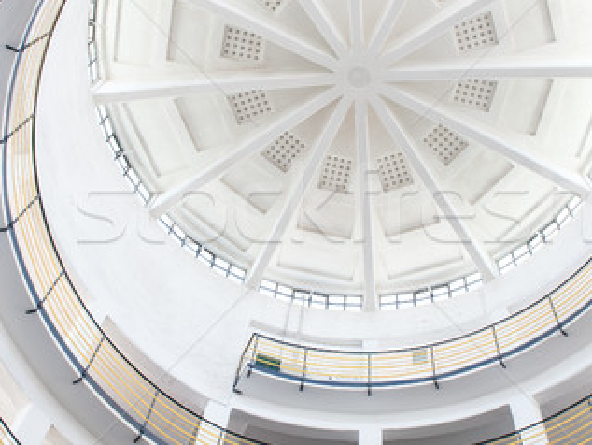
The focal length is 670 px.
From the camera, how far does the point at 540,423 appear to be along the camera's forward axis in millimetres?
12745

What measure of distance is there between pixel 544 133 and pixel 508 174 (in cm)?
169

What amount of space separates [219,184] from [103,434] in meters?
8.70

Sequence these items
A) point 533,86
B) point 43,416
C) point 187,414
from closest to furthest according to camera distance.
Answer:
point 43,416
point 187,414
point 533,86

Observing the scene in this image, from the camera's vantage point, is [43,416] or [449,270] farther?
[449,270]

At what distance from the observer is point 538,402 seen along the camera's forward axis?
1457 cm

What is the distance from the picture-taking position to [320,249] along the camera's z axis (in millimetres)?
20411

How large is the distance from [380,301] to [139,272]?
7.08 m

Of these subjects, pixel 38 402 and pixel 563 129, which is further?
pixel 563 129

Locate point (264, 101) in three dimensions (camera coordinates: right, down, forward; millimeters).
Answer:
(-921, -3563, 19623)

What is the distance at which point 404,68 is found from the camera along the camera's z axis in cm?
1757

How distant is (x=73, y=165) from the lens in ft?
51.8

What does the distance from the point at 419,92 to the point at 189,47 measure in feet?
21.3

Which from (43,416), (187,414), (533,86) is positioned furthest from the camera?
(533,86)

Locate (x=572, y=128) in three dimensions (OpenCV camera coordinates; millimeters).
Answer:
(7475, -2551, 17516)

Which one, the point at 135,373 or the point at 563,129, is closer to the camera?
the point at 135,373

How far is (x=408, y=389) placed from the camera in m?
15.2

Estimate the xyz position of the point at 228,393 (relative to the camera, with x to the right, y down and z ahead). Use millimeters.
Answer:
(-1539, 3951, 15643)

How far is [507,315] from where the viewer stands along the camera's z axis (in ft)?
54.8

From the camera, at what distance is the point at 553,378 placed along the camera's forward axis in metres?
14.2

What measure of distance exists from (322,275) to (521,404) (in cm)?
752

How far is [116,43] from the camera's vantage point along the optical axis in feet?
55.5

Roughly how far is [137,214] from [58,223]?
2985 millimetres
